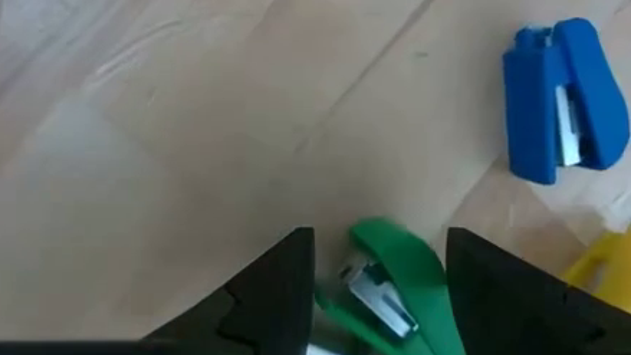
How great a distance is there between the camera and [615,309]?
0.215ft

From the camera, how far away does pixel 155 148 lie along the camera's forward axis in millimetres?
100

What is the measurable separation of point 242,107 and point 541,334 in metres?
0.072

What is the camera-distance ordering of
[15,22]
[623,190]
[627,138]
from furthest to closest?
[623,190], [627,138], [15,22]

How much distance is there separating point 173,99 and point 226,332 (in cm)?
5.6

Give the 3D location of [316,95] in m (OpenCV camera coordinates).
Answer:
(0.000, -0.019, 0.107)

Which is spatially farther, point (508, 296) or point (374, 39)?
point (374, 39)

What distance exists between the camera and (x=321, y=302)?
0.111 m

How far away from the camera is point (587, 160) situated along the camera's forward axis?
0.114 m

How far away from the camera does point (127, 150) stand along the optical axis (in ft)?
0.323

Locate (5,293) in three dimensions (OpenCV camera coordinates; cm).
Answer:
(-6.3, 2.4, 9.8)

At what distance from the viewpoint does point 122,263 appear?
103 millimetres

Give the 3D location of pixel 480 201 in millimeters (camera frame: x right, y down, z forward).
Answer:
(45, 7, 123)

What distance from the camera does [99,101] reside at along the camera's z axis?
0.313 ft

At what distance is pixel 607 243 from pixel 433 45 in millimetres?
81

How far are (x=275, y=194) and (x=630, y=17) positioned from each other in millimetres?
111

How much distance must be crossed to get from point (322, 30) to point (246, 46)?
0.018m

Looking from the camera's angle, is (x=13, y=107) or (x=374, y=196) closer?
(x=13, y=107)

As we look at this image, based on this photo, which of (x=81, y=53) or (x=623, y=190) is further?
(x=623, y=190)

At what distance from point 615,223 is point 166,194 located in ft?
0.426

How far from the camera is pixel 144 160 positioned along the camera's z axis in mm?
100

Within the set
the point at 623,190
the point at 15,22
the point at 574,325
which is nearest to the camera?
the point at 574,325

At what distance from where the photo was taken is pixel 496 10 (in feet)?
0.374
